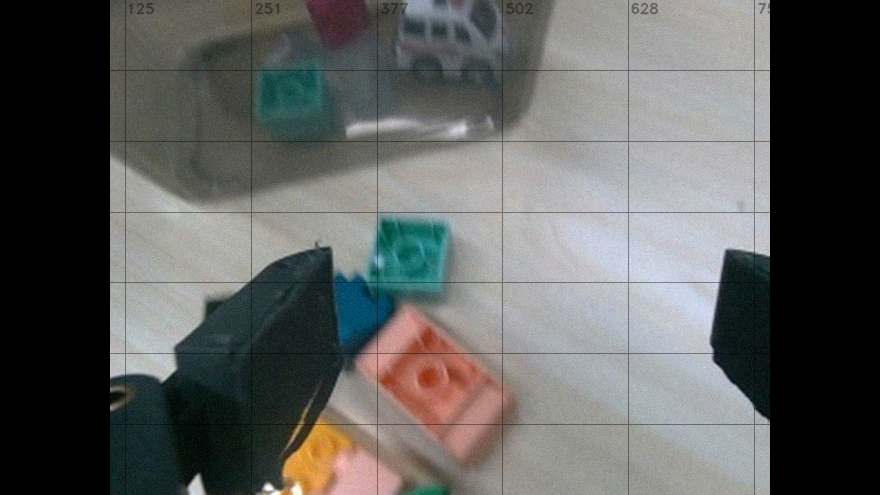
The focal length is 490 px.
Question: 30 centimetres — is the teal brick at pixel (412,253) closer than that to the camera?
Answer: Yes

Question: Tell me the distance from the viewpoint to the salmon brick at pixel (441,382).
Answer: Roughly 18.9 centimetres

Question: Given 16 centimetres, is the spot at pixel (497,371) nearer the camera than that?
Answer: No

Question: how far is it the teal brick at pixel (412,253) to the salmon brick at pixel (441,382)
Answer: Roughly 5.8 centimetres

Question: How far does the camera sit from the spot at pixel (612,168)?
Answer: Roughly 24.3 centimetres

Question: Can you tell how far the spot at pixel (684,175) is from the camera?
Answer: Roughly 23.8 centimetres

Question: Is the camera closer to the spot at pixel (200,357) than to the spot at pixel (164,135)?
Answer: Yes

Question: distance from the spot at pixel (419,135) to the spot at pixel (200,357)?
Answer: Roughly 19.6 centimetres

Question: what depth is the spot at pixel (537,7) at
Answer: Roughly 18.4 centimetres

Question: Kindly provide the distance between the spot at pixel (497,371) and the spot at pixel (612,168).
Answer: Roughly 12.0 centimetres

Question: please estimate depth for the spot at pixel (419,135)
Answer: Roughly 24.6 centimetres

